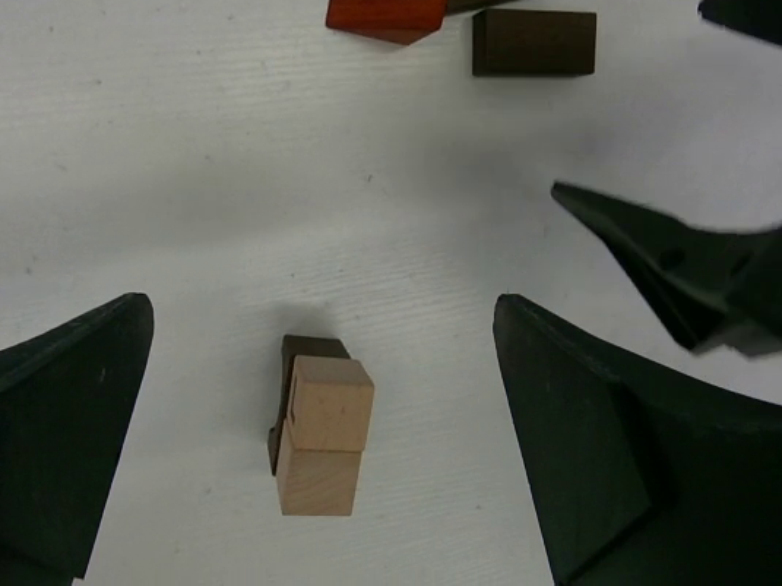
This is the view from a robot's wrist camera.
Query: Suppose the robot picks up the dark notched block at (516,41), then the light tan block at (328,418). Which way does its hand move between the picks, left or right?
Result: left
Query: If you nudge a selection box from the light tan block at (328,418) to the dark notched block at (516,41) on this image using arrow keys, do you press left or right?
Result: right
